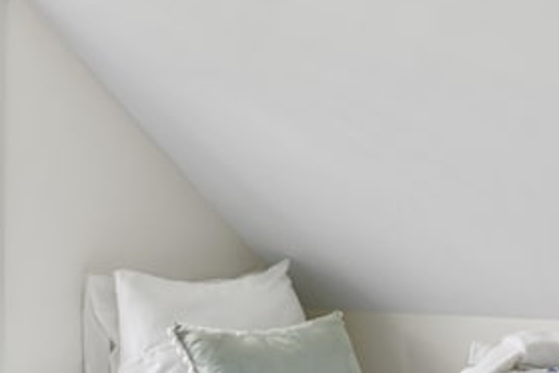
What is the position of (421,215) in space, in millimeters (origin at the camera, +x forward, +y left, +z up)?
(2979, -422, -88)

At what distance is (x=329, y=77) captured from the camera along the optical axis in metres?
2.70

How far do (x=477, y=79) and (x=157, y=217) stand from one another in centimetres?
143

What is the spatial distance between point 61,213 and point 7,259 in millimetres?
244

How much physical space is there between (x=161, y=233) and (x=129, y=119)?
411 mm

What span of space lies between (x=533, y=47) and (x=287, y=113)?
2.82ft

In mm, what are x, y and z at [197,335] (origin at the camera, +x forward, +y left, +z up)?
(2837, 236, -429)

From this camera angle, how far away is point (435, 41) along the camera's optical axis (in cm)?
240

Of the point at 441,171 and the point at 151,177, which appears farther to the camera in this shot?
the point at 151,177

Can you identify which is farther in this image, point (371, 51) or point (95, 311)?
point (95, 311)

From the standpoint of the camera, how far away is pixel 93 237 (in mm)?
3285

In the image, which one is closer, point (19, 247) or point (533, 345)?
point (533, 345)

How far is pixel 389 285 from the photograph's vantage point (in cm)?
339

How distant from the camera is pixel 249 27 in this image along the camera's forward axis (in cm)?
270

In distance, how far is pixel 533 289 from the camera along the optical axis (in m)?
2.96

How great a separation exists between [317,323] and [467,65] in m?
1.07

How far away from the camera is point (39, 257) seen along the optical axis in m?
3.14

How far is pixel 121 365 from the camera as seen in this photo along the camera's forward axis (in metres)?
3.13

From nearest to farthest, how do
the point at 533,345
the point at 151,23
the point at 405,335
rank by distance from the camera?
the point at 533,345, the point at 151,23, the point at 405,335

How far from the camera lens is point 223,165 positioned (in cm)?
336

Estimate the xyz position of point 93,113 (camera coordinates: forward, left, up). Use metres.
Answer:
(3.33, 0.62, 0.24)

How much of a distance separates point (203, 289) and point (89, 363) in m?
0.44

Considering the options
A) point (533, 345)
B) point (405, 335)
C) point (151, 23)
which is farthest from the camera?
point (405, 335)
